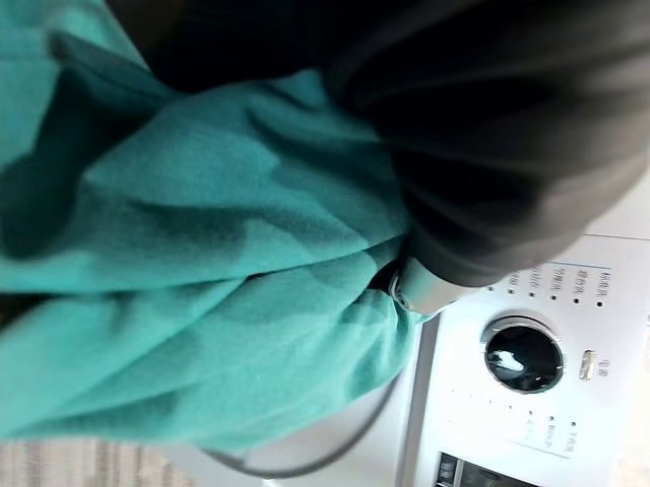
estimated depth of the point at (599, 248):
9in.
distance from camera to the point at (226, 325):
3in.
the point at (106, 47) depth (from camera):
3in.
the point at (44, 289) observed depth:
3in.
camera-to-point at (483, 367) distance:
10in.
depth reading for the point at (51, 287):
3in.
